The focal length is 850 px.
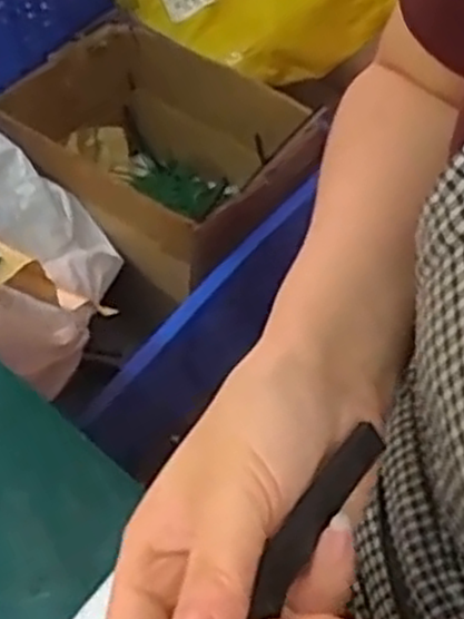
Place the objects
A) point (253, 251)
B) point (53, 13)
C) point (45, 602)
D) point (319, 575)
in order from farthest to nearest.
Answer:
1. point (53, 13)
2. point (253, 251)
3. point (45, 602)
4. point (319, 575)

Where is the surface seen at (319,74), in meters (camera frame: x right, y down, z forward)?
(0.131, -0.352, 1.265)

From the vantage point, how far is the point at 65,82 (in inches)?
44.63

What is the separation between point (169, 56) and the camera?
119.1 centimetres

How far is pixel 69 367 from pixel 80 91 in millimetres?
487

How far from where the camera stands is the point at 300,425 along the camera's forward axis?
263 millimetres

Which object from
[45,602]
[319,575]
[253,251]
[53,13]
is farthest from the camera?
[53,13]

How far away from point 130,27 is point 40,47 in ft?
0.450

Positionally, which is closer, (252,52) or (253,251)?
(253,251)

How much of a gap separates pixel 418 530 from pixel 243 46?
3.122ft

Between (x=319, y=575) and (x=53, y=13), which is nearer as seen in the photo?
(x=319, y=575)

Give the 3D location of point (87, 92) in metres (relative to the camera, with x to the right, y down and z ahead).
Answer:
(-0.200, -0.300, 1.178)

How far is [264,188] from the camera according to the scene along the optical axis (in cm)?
98.9

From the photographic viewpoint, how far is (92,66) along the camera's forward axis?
1.159m

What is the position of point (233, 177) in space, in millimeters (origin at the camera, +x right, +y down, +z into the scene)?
(2, -196, 1265)

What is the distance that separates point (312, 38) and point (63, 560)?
106.8 cm

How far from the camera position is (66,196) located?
1016mm

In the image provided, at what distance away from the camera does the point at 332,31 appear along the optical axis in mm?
1250

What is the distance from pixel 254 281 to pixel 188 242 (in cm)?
9.1

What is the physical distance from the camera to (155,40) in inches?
46.26

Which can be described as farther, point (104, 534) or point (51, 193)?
point (51, 193)

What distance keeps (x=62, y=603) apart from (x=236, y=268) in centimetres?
67.5

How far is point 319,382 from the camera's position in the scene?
0.274 meters
